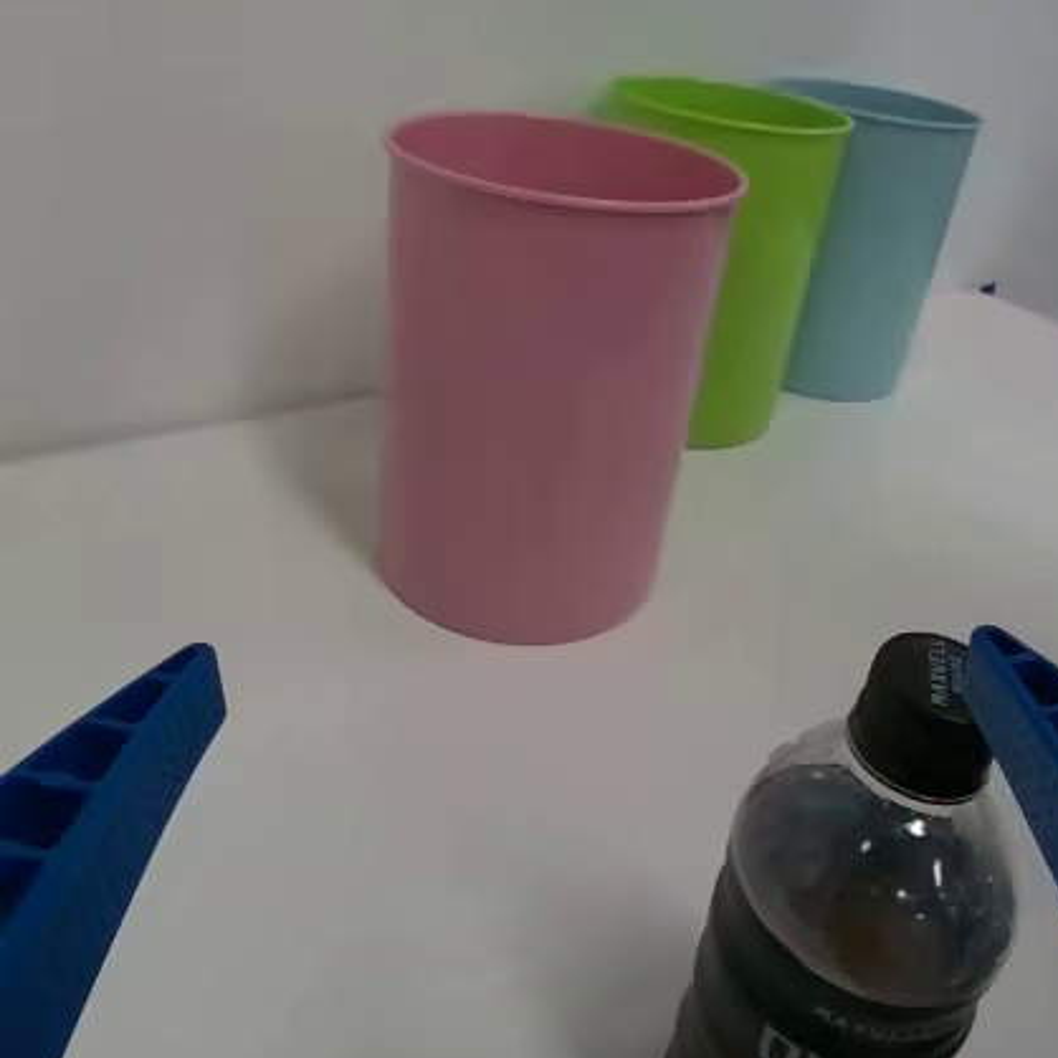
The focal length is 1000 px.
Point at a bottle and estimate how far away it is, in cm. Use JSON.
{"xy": [846, 950], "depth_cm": 21.8}
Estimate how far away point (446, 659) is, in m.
0.469
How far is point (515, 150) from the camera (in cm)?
52.2
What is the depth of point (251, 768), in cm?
39.7
